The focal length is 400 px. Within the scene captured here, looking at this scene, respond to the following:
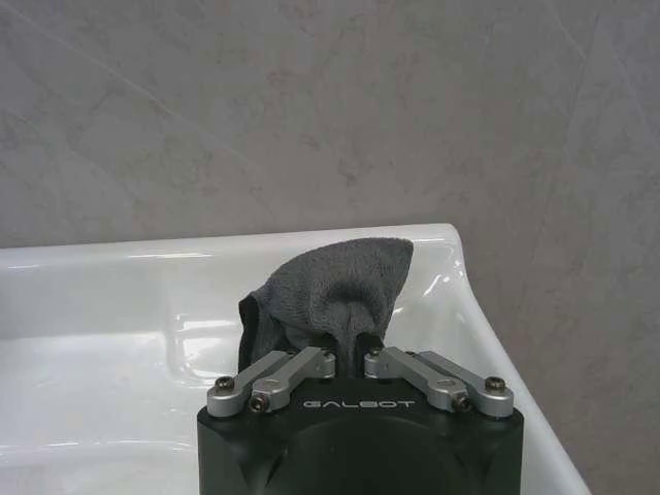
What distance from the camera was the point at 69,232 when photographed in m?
0.30

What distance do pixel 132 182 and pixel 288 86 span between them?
0.423ft

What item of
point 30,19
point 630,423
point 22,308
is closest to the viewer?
point 30,19

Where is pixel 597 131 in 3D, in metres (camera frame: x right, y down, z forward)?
(0.199, -0.085, 0.288)

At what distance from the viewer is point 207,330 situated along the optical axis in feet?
0.96

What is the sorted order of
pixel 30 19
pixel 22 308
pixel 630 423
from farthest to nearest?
pixel 630 423 > pixel 22 308 > pixel 30 19

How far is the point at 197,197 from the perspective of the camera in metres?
0.29

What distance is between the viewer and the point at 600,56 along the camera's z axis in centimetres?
26.1

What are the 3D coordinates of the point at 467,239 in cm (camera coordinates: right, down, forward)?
(11.8, -0.8, 32.9)

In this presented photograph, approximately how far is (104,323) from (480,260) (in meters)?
0.31

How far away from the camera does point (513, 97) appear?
0.27 m

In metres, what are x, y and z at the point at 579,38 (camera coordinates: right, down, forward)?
(0.164, -0.135, 0.255)

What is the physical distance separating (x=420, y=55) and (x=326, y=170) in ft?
0.32

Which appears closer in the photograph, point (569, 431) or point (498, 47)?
point (498, 47)

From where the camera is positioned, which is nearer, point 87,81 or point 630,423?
point 87,81

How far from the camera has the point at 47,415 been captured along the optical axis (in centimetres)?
26.4

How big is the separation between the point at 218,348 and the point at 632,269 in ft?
1.20

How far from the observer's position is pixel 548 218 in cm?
32.3

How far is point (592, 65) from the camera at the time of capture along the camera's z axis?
263 millimetres

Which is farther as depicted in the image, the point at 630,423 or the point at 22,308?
the point at 630,423

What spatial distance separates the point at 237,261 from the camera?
30.3 cm

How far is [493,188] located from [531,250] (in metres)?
0.07

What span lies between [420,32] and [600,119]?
5.87 inches
